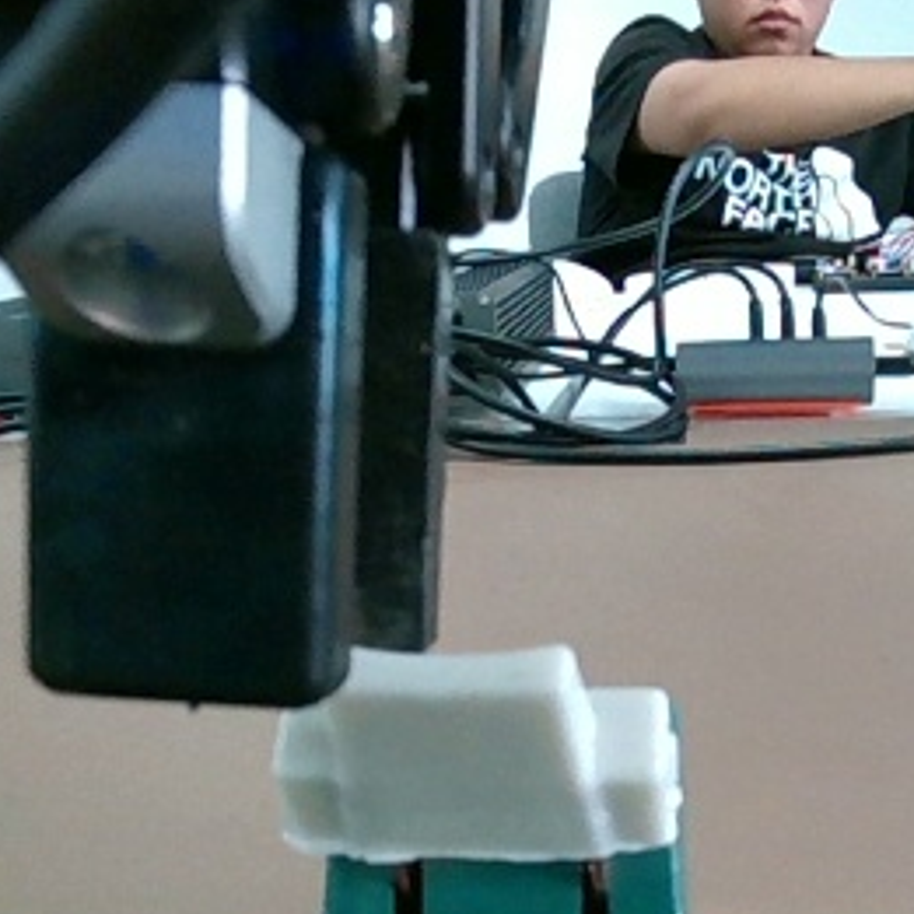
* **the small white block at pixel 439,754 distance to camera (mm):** 144
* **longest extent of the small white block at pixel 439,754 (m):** 0.04
